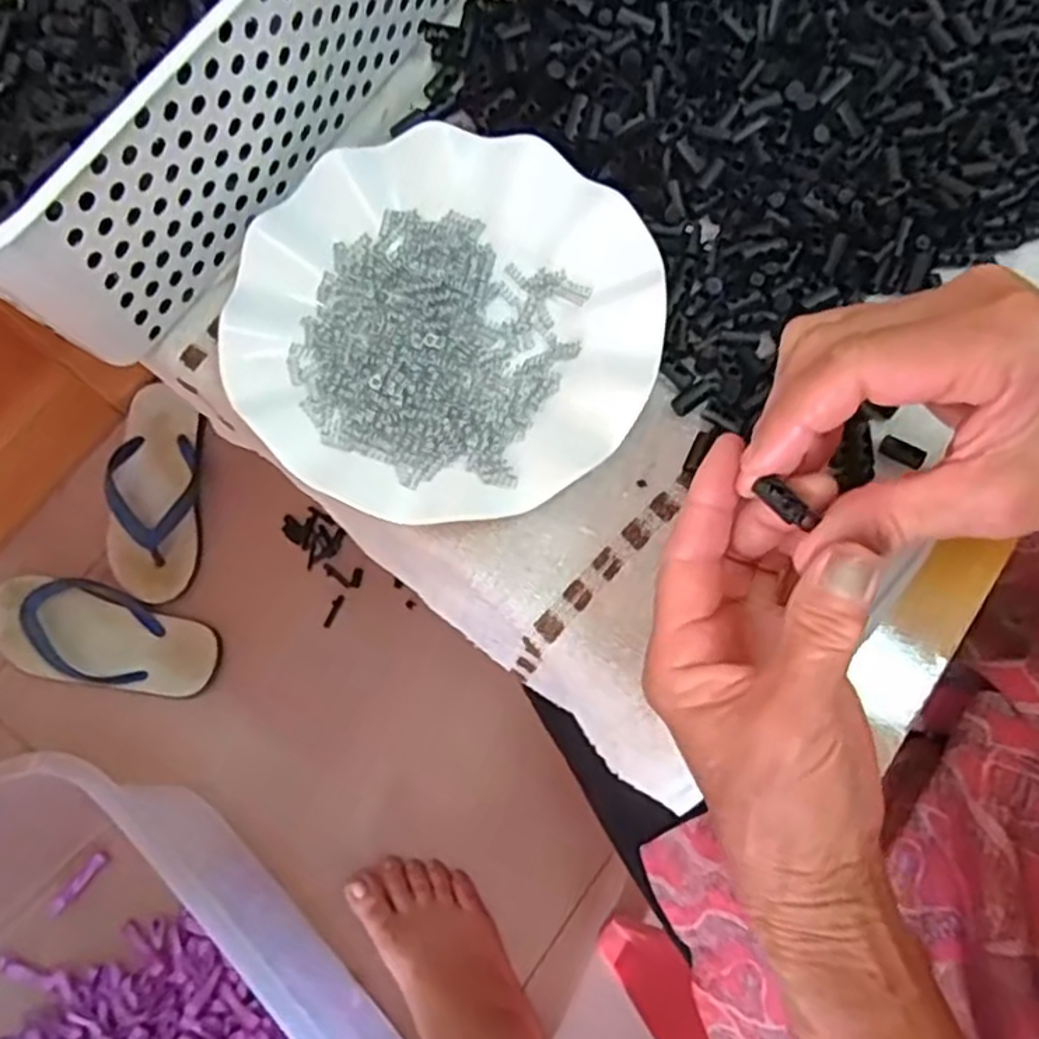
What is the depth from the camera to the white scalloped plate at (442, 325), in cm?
35.7
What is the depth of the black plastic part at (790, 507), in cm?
27.5
